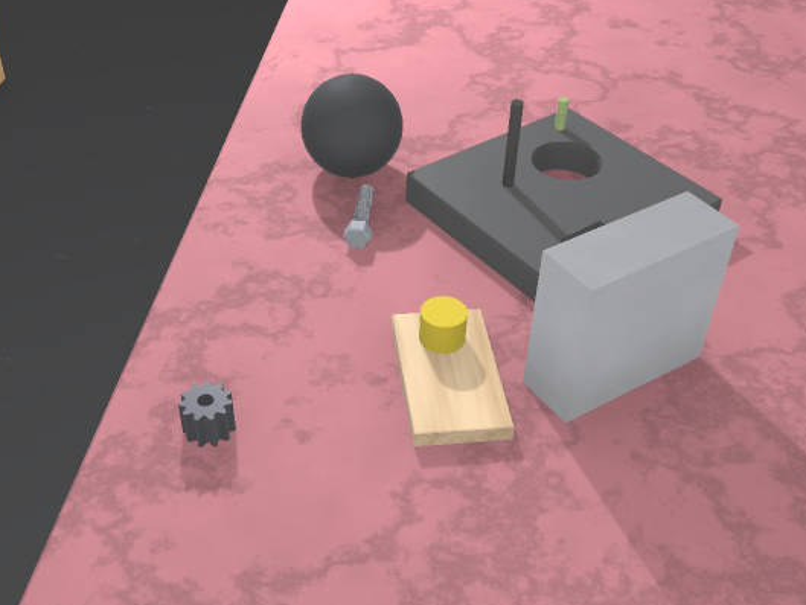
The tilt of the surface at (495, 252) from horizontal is 89 degrees.
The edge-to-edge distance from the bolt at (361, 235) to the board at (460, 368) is 60 millimeters.
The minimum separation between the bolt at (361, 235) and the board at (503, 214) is 18 millimeters.
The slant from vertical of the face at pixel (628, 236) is 90 degrees.
